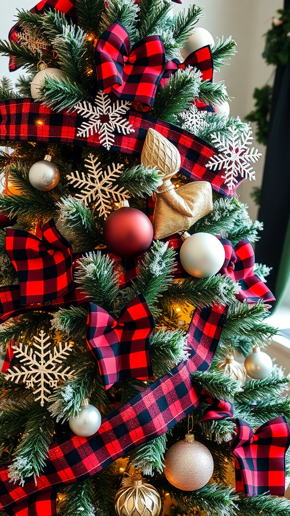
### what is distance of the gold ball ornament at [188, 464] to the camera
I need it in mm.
854 mm, roughly.

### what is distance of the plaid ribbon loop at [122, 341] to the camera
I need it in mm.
808 mm, roughly.

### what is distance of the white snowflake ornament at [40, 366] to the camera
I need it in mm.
849 mm, roughly.

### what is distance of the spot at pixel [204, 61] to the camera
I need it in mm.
995 mm, roughly.

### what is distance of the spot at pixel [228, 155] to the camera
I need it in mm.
964 mm, roughly.

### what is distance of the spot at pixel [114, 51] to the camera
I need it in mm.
898 mm, roughly.

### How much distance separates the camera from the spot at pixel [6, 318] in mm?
Depth: 902 mm.

